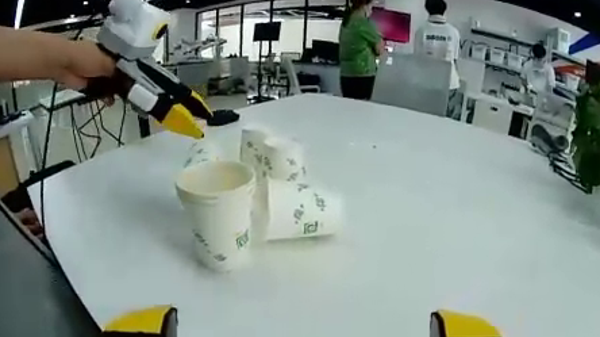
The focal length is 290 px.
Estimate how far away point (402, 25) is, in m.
2.564
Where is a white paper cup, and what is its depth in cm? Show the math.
Position in the image: (283, 163)
Edge pixels: (263, 156), (305, 162)
Size in pixels = sqrt((305 - 263)^2 + (162 - 156)^2) = 42 px
Physical size ≈ 5.5 cm
Distance = focal length * physical size / size in pixels = 290 * 5.5 / 42 = 38.0 cm
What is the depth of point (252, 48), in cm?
483.9
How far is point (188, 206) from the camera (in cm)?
23.6
